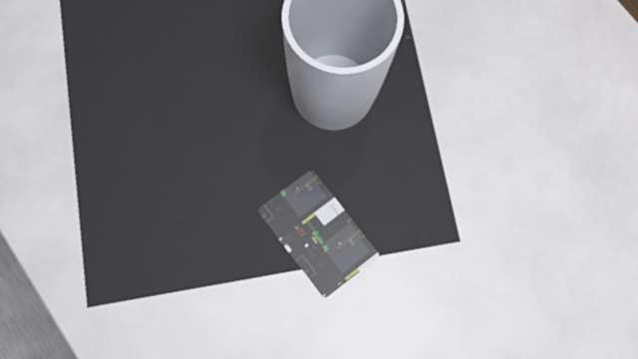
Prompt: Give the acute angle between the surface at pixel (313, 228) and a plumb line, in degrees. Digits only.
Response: 90

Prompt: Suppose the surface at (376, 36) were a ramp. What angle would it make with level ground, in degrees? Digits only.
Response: 88

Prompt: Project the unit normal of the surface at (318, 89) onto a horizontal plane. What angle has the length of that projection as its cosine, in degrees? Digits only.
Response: 1

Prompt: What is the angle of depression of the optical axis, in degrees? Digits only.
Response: 77

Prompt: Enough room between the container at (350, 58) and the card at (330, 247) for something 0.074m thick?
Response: No

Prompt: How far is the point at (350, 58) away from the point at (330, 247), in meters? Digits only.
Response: 0.155

